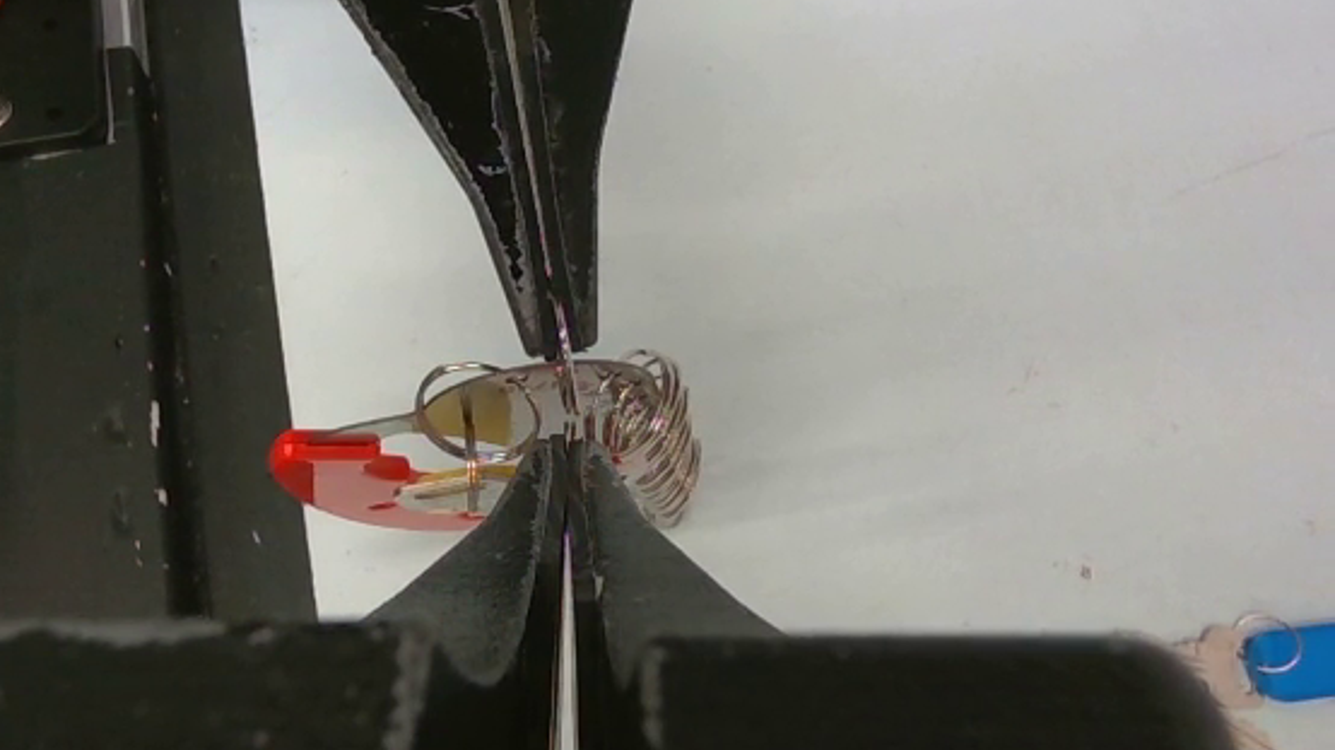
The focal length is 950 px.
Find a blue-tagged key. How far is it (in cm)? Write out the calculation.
Pixel: (1290, 659)
Endpoints: (1288, 625), (1288, 700)
Apparent span = 700 - 625 = 75 px
Real span ≈ 2.3 cm
Depth = focal length × real span / apparent span = 950 × 2.3 / 75 = 29.1 cm
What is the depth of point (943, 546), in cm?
30.9
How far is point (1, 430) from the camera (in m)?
0.298
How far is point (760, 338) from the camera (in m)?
0.331
